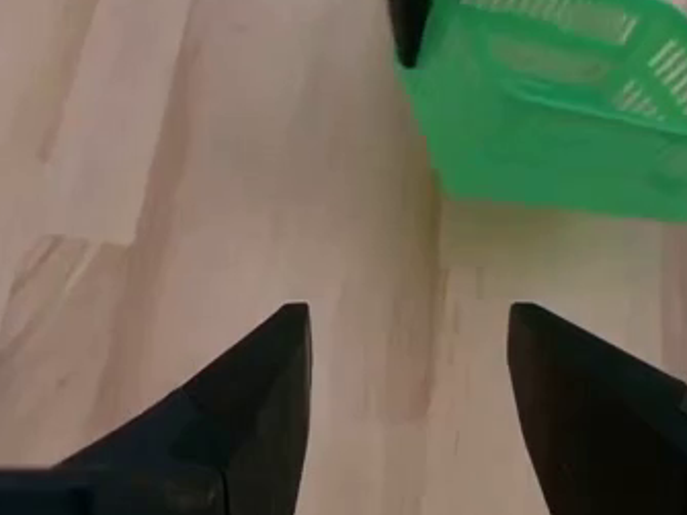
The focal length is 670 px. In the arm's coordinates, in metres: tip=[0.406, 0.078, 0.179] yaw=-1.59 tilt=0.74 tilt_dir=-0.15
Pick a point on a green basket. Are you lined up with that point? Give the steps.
Green basket: at (591, 113)
Spot straight below the gripper: (327, 419)
Gap right in the picture ≈ 0.077 m
Gap up in the picture ≈ 0.091 m
Picture right, in the arm's axes = (cos(yaw), sin(yaw)) = (cos(-1.59), sin(-1.59)) = (-0.019, -1.000)
Picture up, in the arm's axes = (-sin(yaw), cos(yaw)) = (1.000, -0.019)
Move = gap right × picture right + gap up × picture up = 0.077 × (-0.019, -1.000) + 0.091 × (1.000, -0.019) = (0.090, -0.079) m
New position = tip + move = (0.406, 0.078) + (0.090, -0.079) = (0.496, -0.001) m
Distance to move = √(0.090² + (-0.079)²) = 0.120 m
Lined up (within 0.02 m)? 0.120 ≥ 0.02, so no
